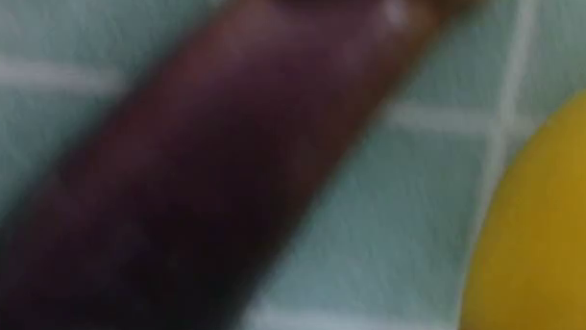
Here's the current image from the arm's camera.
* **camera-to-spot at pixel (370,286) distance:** 15 centimetres
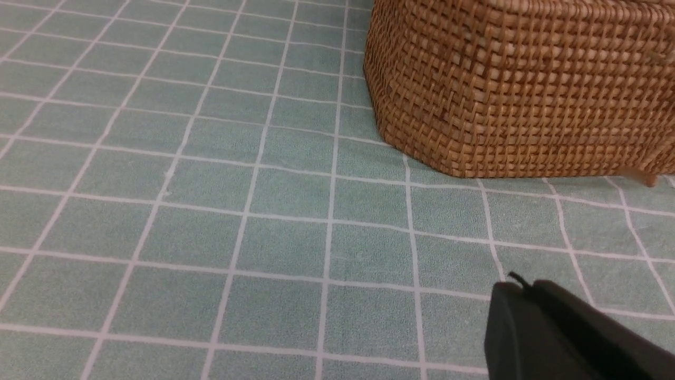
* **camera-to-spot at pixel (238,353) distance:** 21 centimetres
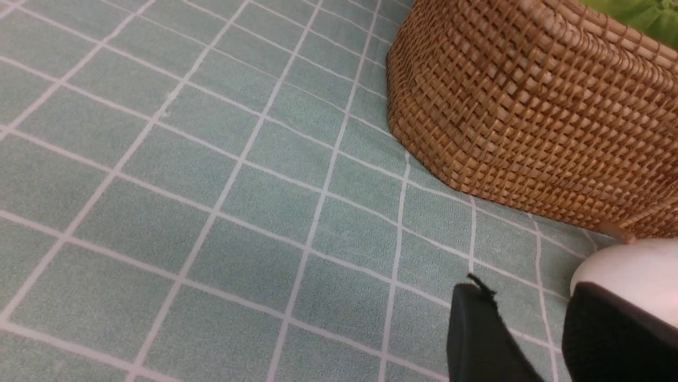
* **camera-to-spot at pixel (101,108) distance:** 25 centimetres
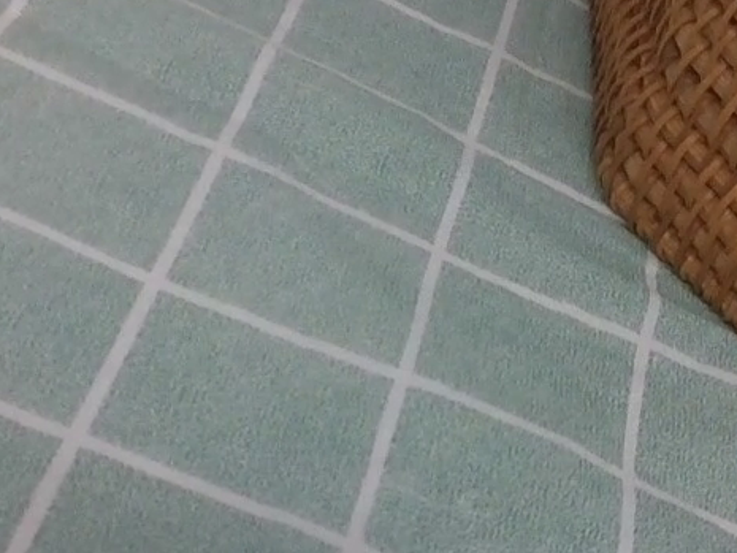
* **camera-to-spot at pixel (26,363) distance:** 24 centimetres
